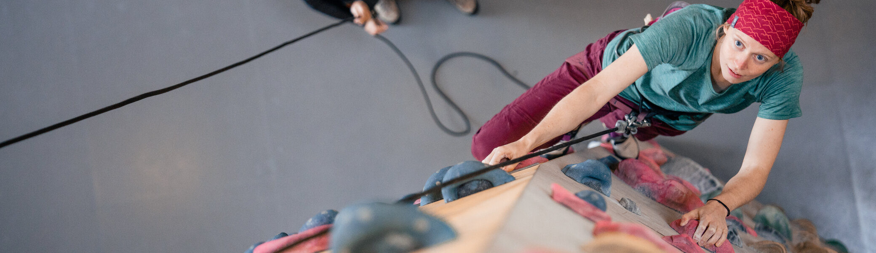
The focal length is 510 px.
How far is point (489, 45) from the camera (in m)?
2.28
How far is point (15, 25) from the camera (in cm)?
183.3
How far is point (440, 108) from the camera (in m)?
2.24
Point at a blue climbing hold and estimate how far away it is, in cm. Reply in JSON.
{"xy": [472, 186], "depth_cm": 92.7}
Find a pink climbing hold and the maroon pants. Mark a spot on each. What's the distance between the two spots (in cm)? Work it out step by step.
Pink climbing hold: at (659, 184), depth: about 144.0 cm
Maroon pants: at (552, 95), depth: about 152.1 cm
Difference across the image: about 38.7 cm
Depth difference = 152.1 - 144.0 = 8.1 cm
Total distance = sqrt(difference across the image^2 + depth difference^2) = sqrt(38.7^2 + 8.1^2) = 39.5 cm
